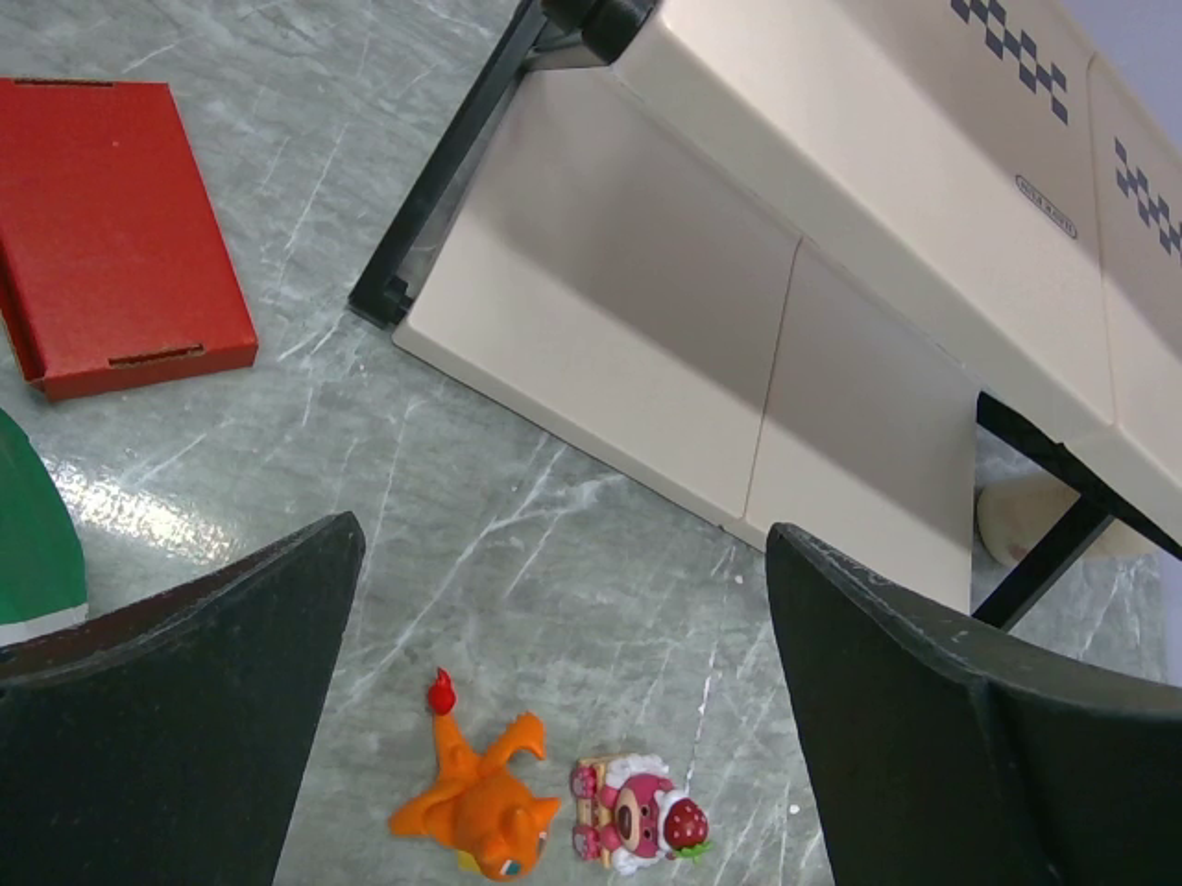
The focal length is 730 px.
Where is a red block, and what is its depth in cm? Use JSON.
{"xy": [120, 294], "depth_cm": 29.2}
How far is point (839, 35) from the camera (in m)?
0.240
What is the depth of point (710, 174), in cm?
50.3
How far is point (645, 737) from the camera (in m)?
0.399
